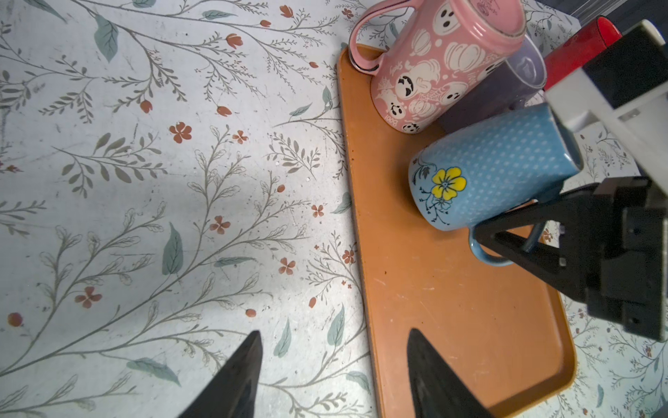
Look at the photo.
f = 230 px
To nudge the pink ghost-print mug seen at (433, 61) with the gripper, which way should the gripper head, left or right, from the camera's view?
right
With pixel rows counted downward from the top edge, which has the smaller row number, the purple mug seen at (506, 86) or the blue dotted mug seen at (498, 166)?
the purple mug
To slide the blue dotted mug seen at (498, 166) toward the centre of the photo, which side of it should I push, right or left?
right
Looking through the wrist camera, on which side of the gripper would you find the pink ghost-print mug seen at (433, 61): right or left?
right
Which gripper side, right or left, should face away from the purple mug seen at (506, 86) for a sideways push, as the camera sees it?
left
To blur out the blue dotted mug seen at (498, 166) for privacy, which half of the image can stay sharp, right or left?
left
